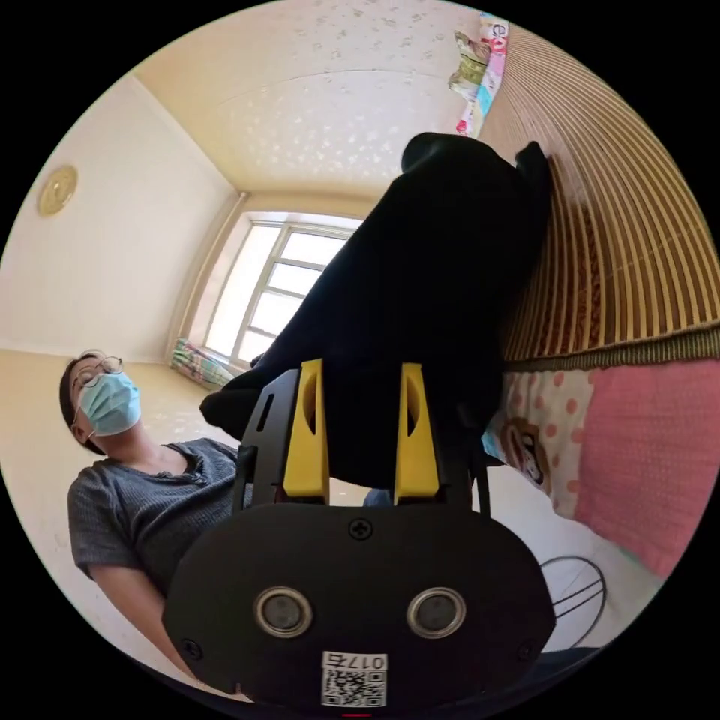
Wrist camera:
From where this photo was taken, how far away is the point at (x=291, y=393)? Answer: 9.3 centimeters
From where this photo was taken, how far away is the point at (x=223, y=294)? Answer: 221.5 centimeters
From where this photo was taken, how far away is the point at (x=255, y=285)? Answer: 214.1 centimeters
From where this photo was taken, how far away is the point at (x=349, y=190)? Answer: 170.7 centimeters
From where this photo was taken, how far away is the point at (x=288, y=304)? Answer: 207.9 centimeters
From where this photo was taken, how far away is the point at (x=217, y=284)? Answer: 210.8 centimeters
